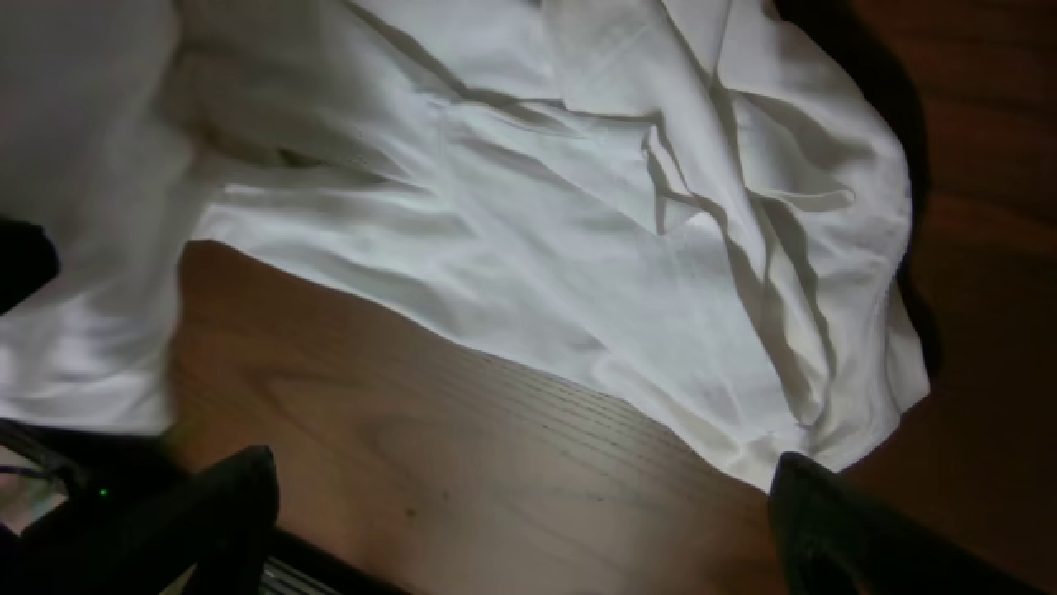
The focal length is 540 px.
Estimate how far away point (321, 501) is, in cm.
41.7
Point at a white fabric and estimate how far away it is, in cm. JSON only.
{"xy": [597, 180], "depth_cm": 20.7}
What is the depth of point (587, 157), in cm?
20.4
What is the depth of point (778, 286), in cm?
20.4
